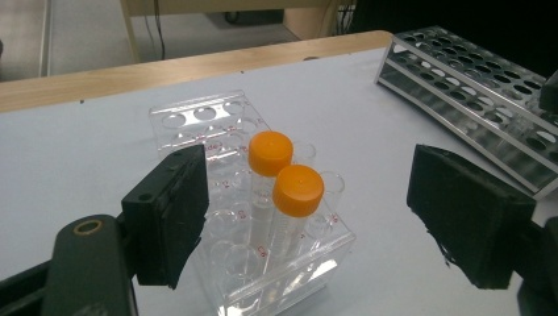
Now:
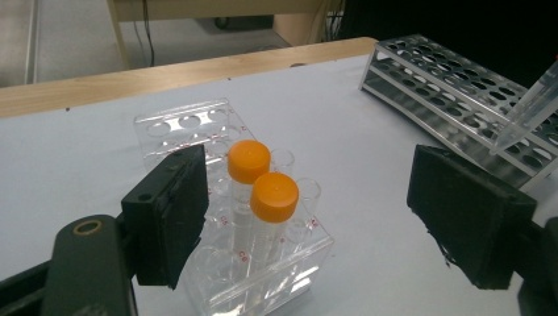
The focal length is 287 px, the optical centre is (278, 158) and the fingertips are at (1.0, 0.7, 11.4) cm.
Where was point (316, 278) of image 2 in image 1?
[334, 275]
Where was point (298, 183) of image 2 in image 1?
[322, 176]
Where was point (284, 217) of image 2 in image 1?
[309, 211]
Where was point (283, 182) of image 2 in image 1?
[307, 174]
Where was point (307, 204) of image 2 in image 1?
[328, 199]
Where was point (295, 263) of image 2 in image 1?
[315, 260]
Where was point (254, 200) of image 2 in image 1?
[277, 193]
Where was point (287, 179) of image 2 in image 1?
[311, 172]
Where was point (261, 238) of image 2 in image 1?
[281, 233]
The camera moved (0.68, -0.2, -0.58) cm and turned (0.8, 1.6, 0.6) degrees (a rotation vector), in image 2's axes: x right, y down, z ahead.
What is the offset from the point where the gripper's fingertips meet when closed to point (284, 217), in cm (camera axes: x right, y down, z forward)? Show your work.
Same point in image 1: (309, 211)
Lens distortion: small
With the camera's turn undone = (309, 211) rotated by (-0.8, -1.6, -0.6) degrees = (302, 215)
Disparity in x = 302 - 284 = 18 px
Pixels from centre = 302 - 278 = 24 px
Depth = (focal length · move right - pixels from centre · move ahead) / disparity = (287 · 0.68 - 24 · (-0.58)) / 18 = (195.16 - (-13.92)) / 18 = 209.08 / 18 = 11.6 cm
Right of the camera = (x - centre x) · depth / focal length = (284 - 278) · 11.6 / 287 = 0.2 cm
Down from the camera = (y - centre y) · depth / focal length = (217 - 158) · 11.6 / 287 = 2.4 cm
Offset = (right, down, depth) - fingertips = (0.2, 2.4, 11.6) - (1.0, 0.7, 11.4) = (-0.8, 1.7, 0.2) cm
Between the fingers? maybe
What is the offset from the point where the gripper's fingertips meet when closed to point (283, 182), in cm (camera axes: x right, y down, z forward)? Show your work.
Same point in image 1: (307, 174)
Lens distortion: small
With the camera's turn undone = (307, 174) rotated by (-0.8, -1.6, -0.6) degrees = (299, 178)
Disparity in x = 299 - 283 = 16 px
Pixels from centre = 299 - 278 = 21 px
Depth = (focal length · move right - pixels from centre · move ahead) / disparity = (287 · 0.68 - 21 · (-0.58)) / 16 = (195.16 - (-12.18)) / 16 = 207.34 / 16 = 13.0 cm
Right of the camera = (x - centre x) · depth / focal length = (283 - 278) · 13.0 / 287 = 0.2 cm
Down from the camera = (y - centre y) · depth / focal length = (182 - 158) · 13.0 / 287 = 1.1 cm
Offset = (right, down, depth) - fingertips = (0.2, 1.1, 13.0) - (1.0, 0.7, 11.4) = (-0.8, 0.4, 1.6) cm
Between the fingers? maybe
